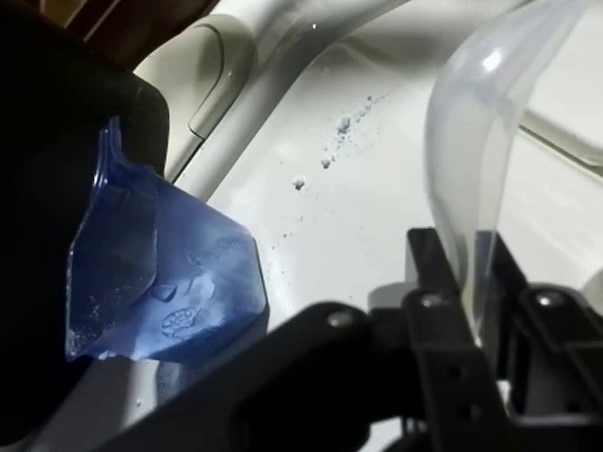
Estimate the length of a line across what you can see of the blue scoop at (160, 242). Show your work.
True size ~ 8.5 cm
Opposite edges: (74, 239), (257, 246)
Size in pixels = sqrt((257 - 74)**2 + (246 - 239)**2) = 183 px
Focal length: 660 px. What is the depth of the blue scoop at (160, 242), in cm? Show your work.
Distance = focal length * true size / size in pixels = 660 * 8.5 / 183 = 30.7 cm
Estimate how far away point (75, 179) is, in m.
0.39
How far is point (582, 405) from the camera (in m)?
0.10
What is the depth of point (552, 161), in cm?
23.4
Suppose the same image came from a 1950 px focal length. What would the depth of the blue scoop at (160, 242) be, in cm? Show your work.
Distance = focal length * true size / size in pixels = 1950 * 8.5 / 183 = 90.6 cm
